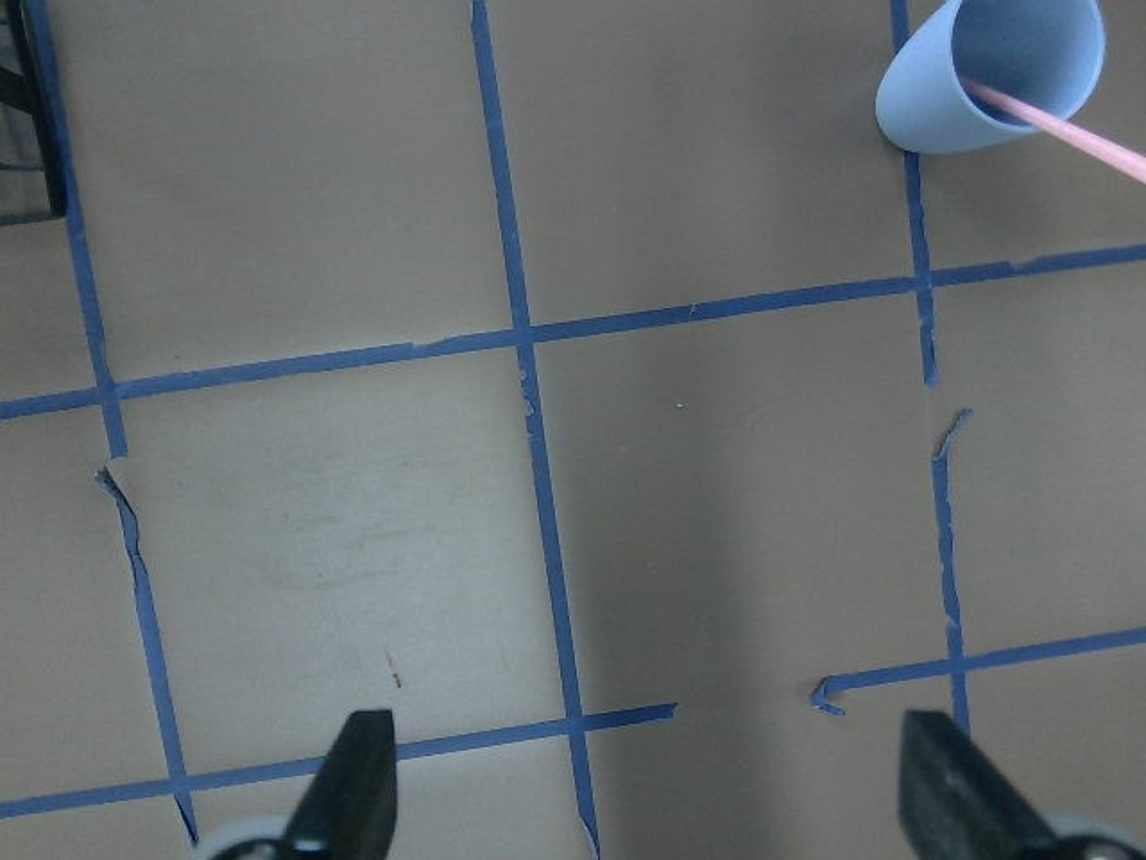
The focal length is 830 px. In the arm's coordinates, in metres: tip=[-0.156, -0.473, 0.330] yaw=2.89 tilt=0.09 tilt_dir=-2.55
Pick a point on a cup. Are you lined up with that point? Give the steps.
Cup: pixel (949, 108)
Spot straight below the gripper: (569, 503)
Offset right in the picture ≈ 0.187 m
Offset up in the picture ≈ 0.201 m
Picture right, in the arm's axes = (cos(yaw), sin(yaw)) = (cos(2.89), sin(2.89)) = (-0.969, 0.249)
Picture up, in the arm's axes = (-sin(yaw), cos(yaw)) = (-0.249, -0.969)
Move = offset right · picture right + offset up · picture up = 0.187 · (-0.969, 0.249) + 0.201 · (-0.249, -0.969) = (-0.231, -0.148) m
Goal = tip + move = (-0.156, -0.473) + (-0.231, -0.148) = (-0.387, -0.621) m
Length of the move = √((-0.231)² + (-0.148)²) = 0.274 m
Lined up (within 0.02 m)? 0.274 ≥ 0.02, so no
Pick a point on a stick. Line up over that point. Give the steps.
Stick: pixel (1075, 135)
Spot straight below the gripper: (569, 503)
Offset right in the picture ≈ 0.227 m
Offset up in the picture ≈ 0.177 m
Picture right, in the arm's axes = (cos(yaw), sin(yaw)) = (cos(2.89), sin(2.89)) = (-0.969, 0.249)
Picture up, in the arm's axes = (-sin(yaw), cos(yaw)) = (-0.249, -0.969)
Move = offset right · picture right + offset up · picture up = 0.227 · (-0.969, 0.249) + 0.177 · (-0.249, -0.969) = (-0.264, -0.115) m
Goal = tip + move = (-0.156, -0.473) + (-0.264, -0.115) = (-0.420, -0.588) m
Length of the move = √((-0.264)² + (-0.115)²) = 0.288 m
Lined up already (within 0.02 m)? 0.288 ≥ 0.02, so no
